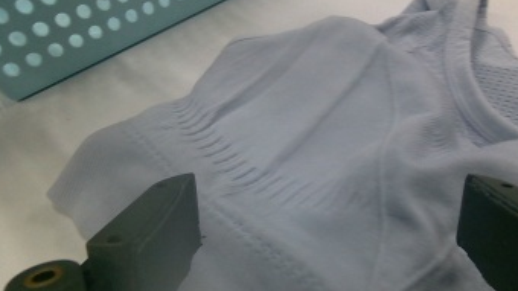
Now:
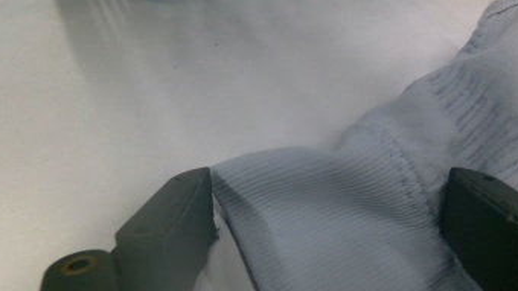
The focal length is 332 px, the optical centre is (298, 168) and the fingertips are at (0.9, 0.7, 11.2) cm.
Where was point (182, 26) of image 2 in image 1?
[44, 114]
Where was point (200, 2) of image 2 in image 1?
[58, 95]
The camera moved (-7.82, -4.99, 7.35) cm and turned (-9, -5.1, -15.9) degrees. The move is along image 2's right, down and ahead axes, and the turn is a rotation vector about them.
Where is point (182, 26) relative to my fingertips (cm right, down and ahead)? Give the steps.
In image 1: (44, 114)
Lens distortion: small
With the camera's turn undone = (44, 114) rotated by (9, 5.1, 15.9) degrees = (107, 0)
Shift in x = 107 - 182 = -75 px
Pixels from centre = 107 - 298 = -191 px
Depth = (focal length * move right - pixels from centre * move ahead) / shift = (332 * (-7.82) - (-191) * 7.35) / (-75) = (-2596.24 - (-1403.85)) / (-75) = -1192.39 / (-75) = 15.9 cm
Right of the camera = (x - centre x) * depth / focal length = (182 - 298) * 15.9 / 332 = -5.6 cm
Down from the camera = (y - centre y) * depth / focal length = (26 - 168) * 15.9 / 332 = -6.8 cm
From the fingertips = (right, down, depth) - fingertips = (-5.6, -6.8, 15.9) - (0.9, 0.7, 11.2) = (-6.5, -7.5, 4.7) cm
Between the fingers? no
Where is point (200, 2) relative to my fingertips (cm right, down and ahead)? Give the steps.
In image 1: (58, 95)
Lens distortion: small
With the camera's turn undone = (58, 95) rotated by (9, 5.1, 15.9) degrees = (123, -16)
Shift in x = 123 - 200 = -77 px
Pixels from centre = 123 - 298 = -175 px
Depth = (focal length * move right - pixels from centre * move ahead) / shift = (332 * (-7.82) - (-175) * 7.35) / (-77) = (-2596.24 - (-1286.25)) / (-77) = -1309.99 / (-77) = 17.0 cm
Right of the camera = (x - centre x) * depth / focal length = (200 - 298) * 17.0 / 332 = -5.0 cm
Down from the camera = (y - centre y) * depth / focal length = (2 - 168) * 17.0 / 332 = -8.5 cm
From the fingertips = (right, down, depth) - fingertips = (-5.0, -8.5, 17.0) - (0.9, 0.7, 11.2) = (-5.9, -9.2, 5.8) cm
Between the fingers? no
